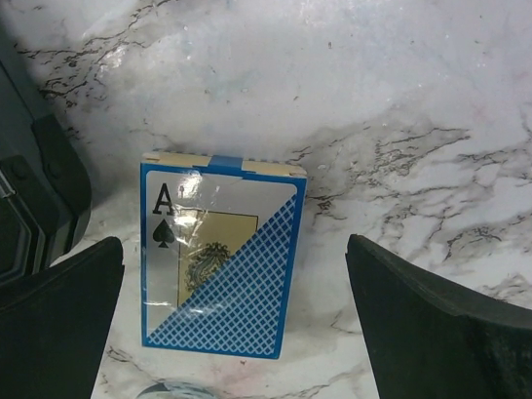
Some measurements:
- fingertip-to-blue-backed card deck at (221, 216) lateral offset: Left 0.005 m.
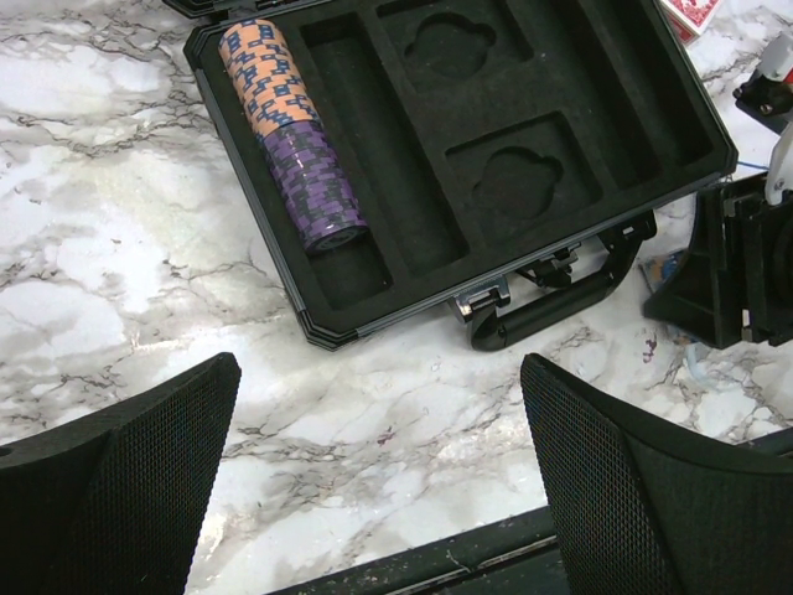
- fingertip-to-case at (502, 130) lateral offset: Right 0.073 m.
